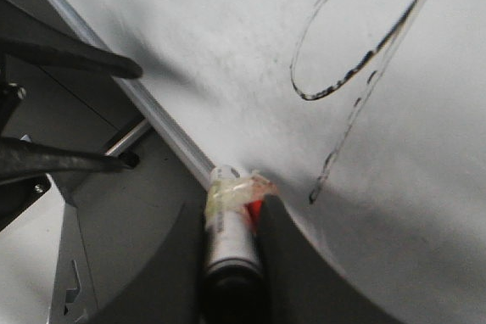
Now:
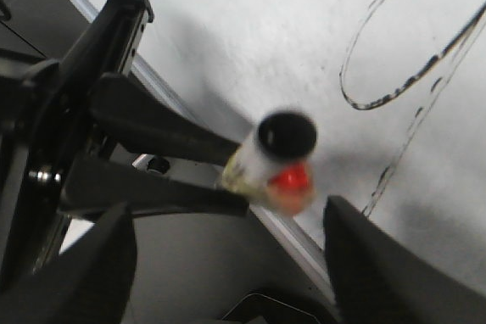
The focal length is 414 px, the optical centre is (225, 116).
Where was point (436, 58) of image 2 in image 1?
[371, 53]
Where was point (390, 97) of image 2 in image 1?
[333, 89]
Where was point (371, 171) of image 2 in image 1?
[317, 157]
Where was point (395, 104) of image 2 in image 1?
[337, 95]
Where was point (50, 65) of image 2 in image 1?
moved
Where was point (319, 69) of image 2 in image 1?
[272, 61]
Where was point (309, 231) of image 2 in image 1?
hidden
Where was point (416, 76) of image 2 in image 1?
[354, 69]
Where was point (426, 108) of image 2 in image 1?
[363, 98]
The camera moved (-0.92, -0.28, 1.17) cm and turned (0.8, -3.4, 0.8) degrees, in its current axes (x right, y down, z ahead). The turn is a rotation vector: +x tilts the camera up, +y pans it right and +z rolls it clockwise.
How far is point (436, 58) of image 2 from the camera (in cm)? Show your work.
Match in image 1: (371, 53)
Lens distortion: small
Corrected for the turn = (371, 53) rotated by (-0.8, 3.4, -0.8) degrees = (398, 55)
Parallax in x = 398 − 436 = -38 px
Pixels from centre = 398 − 225 = 173 px
Depth = (focal length × move right − pixels from centre × move ahead) ÷ parallax = (414 × (-0.92) − 173 × 1.17) ÷ (-38) = (-380.88 − 202.41) ÷ (-38) = -583.29 ÷ (-38) = 15.3 cm
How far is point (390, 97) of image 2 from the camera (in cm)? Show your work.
Match in image 1: (333, 89)
Lens distortion: small
Corrected for the turn = (333, 89) rotated by (-0.8, 3.4, -0.8) degrees = (359, 93)
Parallax in x = 359 − 390 = -31 px
Pixels from centre = 359 − 225 = 134 px
Depth = (focal length × move right − pixels from centre × move ahead) ÷ parallax = (414 × (-0.92) − 134 × 1.17) ÷ (-31) = (-380.88 − 156.78) ÷ (-31) = -537.66 ÷ (-31) = 17.3 cm
